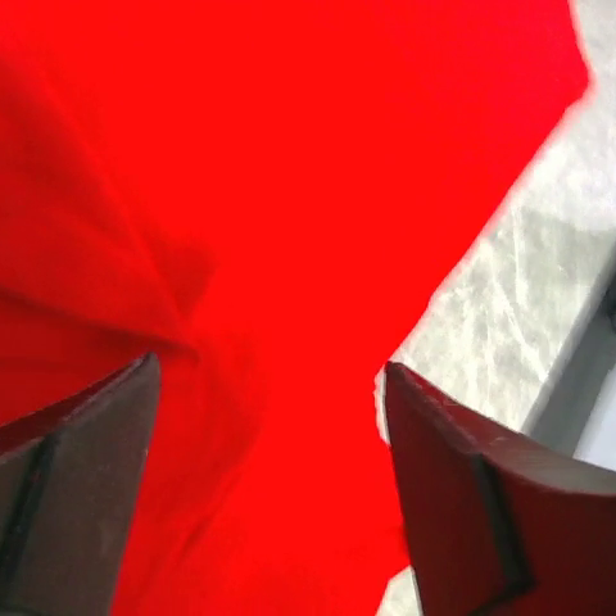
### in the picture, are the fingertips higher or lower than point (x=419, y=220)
Lower

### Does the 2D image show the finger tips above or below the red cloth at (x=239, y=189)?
Below

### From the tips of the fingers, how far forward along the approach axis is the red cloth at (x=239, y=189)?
About 0.088 metres

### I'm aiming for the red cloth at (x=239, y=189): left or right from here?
Left

